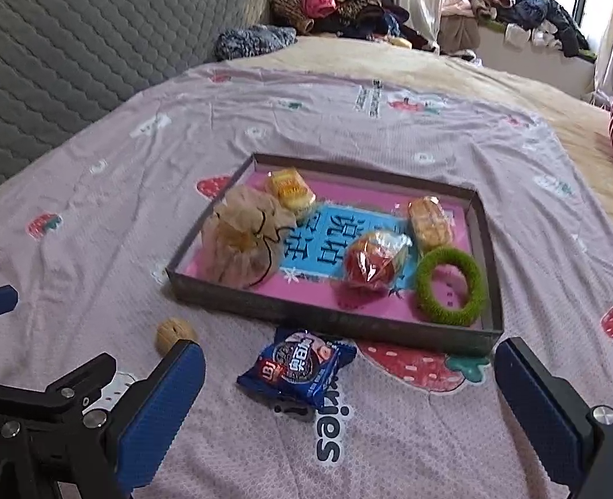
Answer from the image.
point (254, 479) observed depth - 197 mm
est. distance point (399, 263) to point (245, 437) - 199 mm
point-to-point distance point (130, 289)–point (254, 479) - 220 mm
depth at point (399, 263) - 312 mm
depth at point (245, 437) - 224 mm
